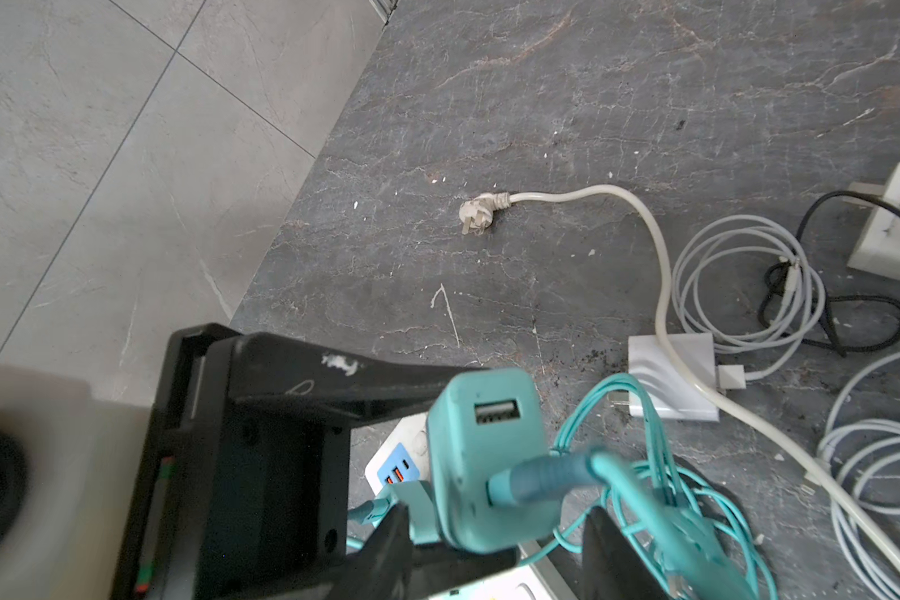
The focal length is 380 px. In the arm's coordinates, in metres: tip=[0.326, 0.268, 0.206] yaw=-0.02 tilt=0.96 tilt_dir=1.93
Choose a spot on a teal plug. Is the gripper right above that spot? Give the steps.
Teal plug: at (484, 420)
Going straight down, the gripper lands at: (492, 520)
Gap right in the picture ≈ 0.000 m
Gap up in the picture ≈ 0.021 m
Picture right, in the arm's axes = (cos(yaw), sin(yaw)) = (cos(-0.02), sin(-0.02)) = (1.000, -0.020)
Picture up, in the arm's axes = (-sin(yaw), cos(yaw)) = (0.020, 1.000)
Move = gap right × picture right + gap up × picture up = 0.000 × (1.000, -0.020) + 0.021 × (0.020, 1.000) = (0.000, 0.021) m
Target = tip + move = (0.326, 0.268) + (0.000, 0.021) = (0.326, 0.289) m
Length of the move = √(0.000² + 0.021²) = 0.021 m
Lined up (within 0.02 m)? 0.021 ≥ 0.02, so no
